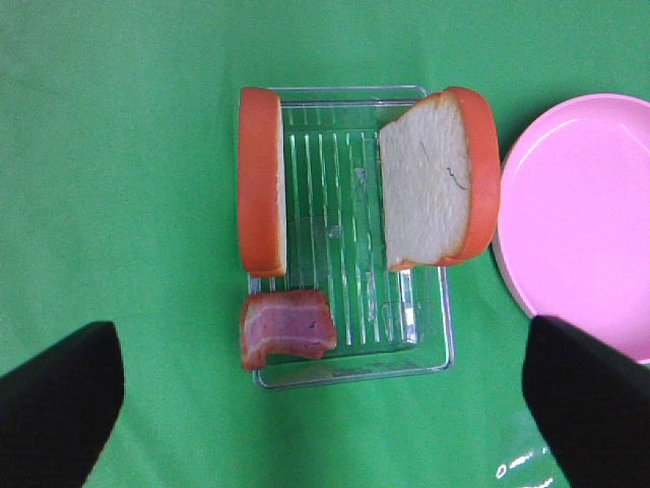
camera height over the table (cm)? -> Roughly 37.2 cm.
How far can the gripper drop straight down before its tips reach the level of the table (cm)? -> Roughly 25.1 cm.
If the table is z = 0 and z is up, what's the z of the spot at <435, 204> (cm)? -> Roughly 9.4 cm.
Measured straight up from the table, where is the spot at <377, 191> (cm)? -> Roughly 0.0 cm.
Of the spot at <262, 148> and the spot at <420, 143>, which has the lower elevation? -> The spot at <420, 143>.
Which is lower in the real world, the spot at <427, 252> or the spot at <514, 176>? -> The spot at <514, 176>.
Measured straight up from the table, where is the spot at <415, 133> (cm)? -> Roughly 7.1 cm.
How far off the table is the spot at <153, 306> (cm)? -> Roughly 0.0 cm.
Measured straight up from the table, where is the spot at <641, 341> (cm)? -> Roughly 1.8 cm.
